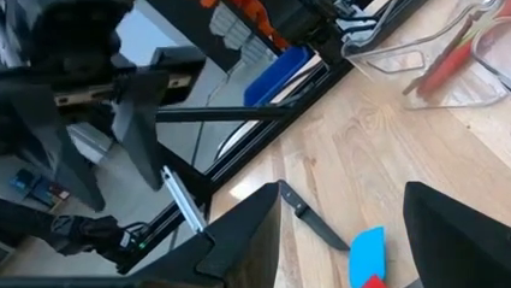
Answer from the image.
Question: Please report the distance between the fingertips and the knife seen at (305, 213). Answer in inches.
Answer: 15.0

